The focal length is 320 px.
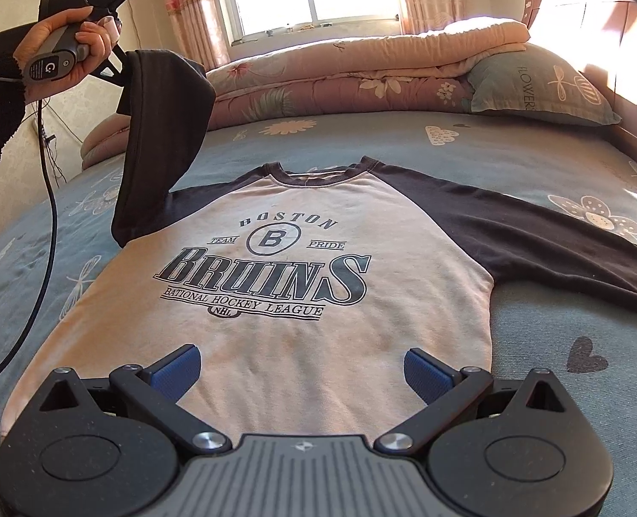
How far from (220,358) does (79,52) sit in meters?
0.285

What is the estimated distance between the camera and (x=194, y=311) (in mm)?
276

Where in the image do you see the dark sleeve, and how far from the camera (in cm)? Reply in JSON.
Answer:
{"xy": [161, 124], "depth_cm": 33.6}

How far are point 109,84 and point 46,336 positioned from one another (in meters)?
2.356

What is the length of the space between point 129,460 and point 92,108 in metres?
2.465

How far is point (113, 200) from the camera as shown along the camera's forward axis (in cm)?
61.3

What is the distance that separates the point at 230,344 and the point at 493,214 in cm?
31.5

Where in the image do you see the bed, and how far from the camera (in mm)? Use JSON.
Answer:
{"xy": [527, 153], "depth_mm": 477}

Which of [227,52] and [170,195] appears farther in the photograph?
[227,52]

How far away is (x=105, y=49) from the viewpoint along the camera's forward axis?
0.187 m

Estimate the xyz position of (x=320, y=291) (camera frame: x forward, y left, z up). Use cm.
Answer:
(27.3, -0.2, -2.8)

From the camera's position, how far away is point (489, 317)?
8.73 inches

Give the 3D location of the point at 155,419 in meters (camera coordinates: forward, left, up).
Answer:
(0.059, 0.037, -0.037)

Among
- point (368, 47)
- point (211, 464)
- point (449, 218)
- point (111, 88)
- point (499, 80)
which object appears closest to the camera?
point (211, 464)

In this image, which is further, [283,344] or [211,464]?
[283,344]

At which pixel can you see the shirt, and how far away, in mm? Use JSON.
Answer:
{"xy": [297, 289], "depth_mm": 279}

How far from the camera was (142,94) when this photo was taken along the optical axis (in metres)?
0.296

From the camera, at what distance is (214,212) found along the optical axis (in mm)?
437

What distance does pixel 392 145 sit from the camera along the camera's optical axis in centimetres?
55.4

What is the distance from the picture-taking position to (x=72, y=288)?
0.350m
